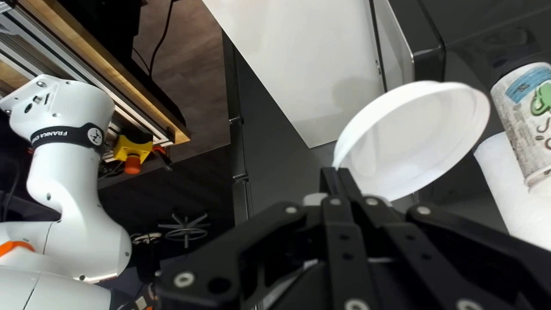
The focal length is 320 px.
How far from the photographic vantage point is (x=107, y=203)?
10.593ft

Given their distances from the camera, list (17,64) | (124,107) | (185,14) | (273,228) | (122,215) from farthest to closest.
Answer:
(122,215), (185,14), (124,107), (17,64), (273,228)

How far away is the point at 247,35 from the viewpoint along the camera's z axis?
0.635 meters

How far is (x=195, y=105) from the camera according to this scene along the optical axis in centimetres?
224.3

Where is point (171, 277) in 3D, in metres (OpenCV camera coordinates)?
(-0.029, 0.033, 0.086)

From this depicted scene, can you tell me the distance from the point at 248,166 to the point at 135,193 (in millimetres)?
2390

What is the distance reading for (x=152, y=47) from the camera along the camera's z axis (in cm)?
174.4

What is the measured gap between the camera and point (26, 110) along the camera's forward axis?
65.2 centimetres

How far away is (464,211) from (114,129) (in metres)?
0.922

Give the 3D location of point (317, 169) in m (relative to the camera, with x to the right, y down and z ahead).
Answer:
(0.132, 0.042, 1.049)

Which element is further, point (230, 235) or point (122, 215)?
point (122, 215)

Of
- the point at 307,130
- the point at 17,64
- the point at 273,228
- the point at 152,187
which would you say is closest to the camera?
the point at 273,228

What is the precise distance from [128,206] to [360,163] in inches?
141.52

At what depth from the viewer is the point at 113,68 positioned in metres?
0.696

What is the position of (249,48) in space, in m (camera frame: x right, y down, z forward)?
(-0.059, -0.229, 0.663)

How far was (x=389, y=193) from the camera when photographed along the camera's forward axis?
0.697 ft

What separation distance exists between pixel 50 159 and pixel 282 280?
0.639 m

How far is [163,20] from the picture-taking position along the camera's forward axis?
160.7 cm

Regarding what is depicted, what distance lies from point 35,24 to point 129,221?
3510 millimetres

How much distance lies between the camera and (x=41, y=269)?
19.60 inches

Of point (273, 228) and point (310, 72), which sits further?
point (310, 72)

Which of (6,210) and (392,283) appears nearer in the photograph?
(392,283)

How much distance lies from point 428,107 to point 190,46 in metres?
1.795
